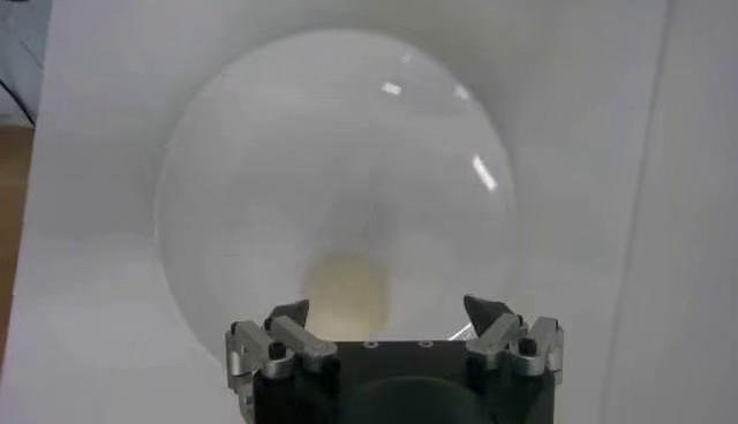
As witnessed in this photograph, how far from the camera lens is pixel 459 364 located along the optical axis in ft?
0.494

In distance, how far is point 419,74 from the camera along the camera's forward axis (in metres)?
0.333

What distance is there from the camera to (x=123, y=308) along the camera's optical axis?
0.971ft

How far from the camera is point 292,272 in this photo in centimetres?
33.1

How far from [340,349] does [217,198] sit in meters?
0.195

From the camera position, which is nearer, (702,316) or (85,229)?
(85,229)

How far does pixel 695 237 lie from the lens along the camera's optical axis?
0.481 m

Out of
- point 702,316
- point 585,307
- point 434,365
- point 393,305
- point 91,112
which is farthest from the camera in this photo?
point 702,316

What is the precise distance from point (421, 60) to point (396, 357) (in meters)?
0.262

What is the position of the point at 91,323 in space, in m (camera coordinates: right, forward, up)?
(-0.217, 0.290, -0.080)

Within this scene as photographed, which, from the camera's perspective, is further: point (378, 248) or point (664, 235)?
point (664, 235)

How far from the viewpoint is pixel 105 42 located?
0.922 ft

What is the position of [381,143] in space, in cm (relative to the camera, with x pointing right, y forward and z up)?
(0.8, 34.6, 6.9)

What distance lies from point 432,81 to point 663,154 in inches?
12.68

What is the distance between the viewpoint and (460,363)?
151 millimetres

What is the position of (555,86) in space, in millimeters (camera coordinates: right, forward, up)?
(196, 404, 141)

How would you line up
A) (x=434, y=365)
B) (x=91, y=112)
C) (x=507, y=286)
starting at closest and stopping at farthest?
(x=434, y=365) < (x=91, y=112) < (x=507, y=286)

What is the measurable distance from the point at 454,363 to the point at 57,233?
0.301 m

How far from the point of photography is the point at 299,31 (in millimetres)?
323

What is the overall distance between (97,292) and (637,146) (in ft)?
1.854

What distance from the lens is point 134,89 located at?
289 mm

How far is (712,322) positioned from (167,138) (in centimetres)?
68.1

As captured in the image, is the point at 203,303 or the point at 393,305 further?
the point at 393,305
